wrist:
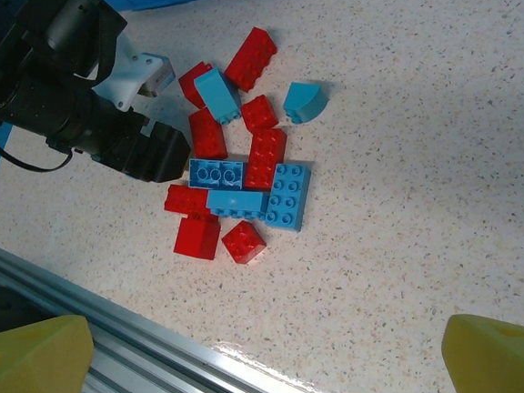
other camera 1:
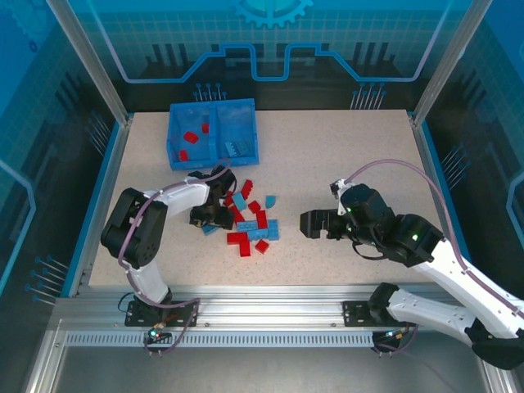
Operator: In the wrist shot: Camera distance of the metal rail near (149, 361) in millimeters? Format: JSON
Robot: {"result_mm": 391}
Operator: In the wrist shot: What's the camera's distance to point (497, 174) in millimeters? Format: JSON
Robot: {"result_mm": 293}
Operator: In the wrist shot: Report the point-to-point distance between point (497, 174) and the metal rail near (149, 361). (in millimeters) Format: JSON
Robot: {"result_mm": 391}
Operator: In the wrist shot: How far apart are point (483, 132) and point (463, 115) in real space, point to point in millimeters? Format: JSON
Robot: {"result_mm": 22}
